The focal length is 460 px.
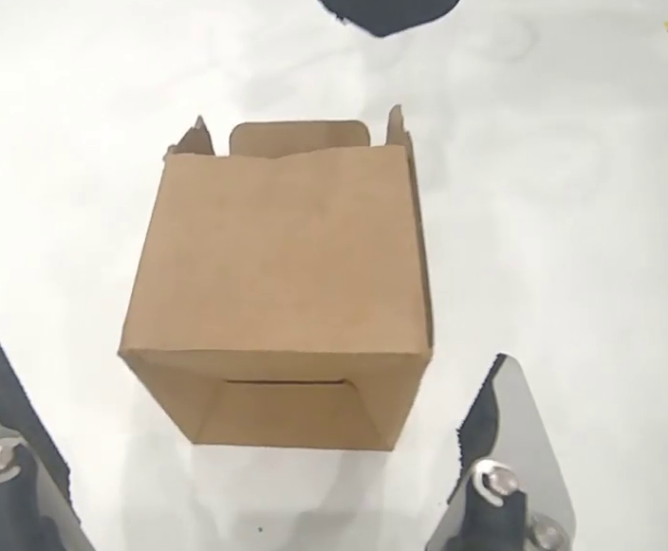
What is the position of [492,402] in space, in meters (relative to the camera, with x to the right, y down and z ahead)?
(0.036, 0.029, 0.107)

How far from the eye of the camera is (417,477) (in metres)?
0.169

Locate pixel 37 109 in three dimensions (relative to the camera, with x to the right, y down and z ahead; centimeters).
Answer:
(-22.2, -12.8, 32.3)

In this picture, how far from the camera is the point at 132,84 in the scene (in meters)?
0.338

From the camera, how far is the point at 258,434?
6.32 inches

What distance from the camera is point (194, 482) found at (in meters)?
0.163

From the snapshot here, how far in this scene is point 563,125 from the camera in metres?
0.301

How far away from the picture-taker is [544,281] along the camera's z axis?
228mm

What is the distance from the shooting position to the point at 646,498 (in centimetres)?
16.7

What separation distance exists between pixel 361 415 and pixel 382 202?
0.066 meters

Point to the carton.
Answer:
[283,255]

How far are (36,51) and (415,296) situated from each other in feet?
1.415

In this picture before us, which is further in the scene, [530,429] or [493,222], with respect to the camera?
[493,222]

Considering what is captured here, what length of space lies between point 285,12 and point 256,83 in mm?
102

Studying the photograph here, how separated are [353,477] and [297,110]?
236 millimetres

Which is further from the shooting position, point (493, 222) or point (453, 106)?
point (453, 106)

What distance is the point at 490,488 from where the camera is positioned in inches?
3.22

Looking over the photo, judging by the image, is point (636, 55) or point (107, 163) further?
point (636, 55)
